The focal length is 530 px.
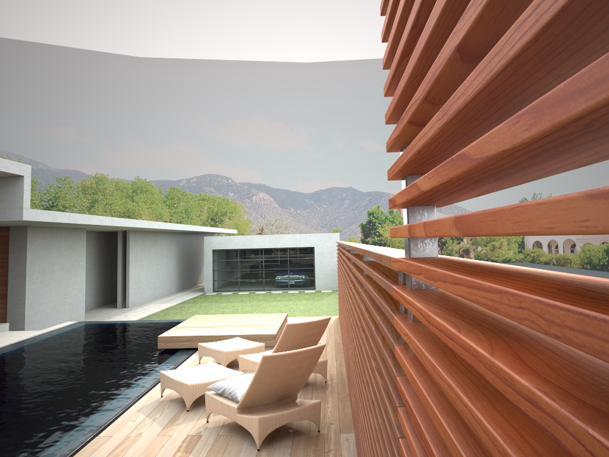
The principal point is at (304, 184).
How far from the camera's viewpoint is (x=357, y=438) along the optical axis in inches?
166

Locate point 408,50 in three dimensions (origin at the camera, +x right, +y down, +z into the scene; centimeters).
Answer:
(24, -31, 121)

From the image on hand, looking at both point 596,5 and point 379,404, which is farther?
point 379,404

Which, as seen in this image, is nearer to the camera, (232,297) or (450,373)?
(450,373)

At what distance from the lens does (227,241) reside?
26.3 m

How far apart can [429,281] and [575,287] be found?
0.43m

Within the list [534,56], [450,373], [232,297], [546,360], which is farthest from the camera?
[232,297]

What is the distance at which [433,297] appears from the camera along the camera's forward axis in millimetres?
1231

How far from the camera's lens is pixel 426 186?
96 centimetres

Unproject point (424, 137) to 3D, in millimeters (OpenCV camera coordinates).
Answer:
(222, -86, 967)

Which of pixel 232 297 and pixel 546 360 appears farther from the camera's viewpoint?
pixel 232 297

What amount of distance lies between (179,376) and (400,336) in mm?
5009

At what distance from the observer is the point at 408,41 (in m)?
1.15

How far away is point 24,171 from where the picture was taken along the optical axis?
10881 millimetres

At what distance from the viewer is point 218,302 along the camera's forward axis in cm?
2154

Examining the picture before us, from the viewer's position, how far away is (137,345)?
31.0 feet

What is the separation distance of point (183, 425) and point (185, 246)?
23820 mm

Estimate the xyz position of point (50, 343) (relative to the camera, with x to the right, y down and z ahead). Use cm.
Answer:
(-478, 299, 990)

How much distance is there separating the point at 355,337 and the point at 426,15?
3392 millimetres

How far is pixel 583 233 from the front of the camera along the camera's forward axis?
1.25ft

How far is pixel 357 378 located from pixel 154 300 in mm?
20485

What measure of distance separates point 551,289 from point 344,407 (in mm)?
5597

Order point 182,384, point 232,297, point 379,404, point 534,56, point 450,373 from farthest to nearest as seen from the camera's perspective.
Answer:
point 232,297, point 182,384, point 379,404, point 450,373, point 534,56
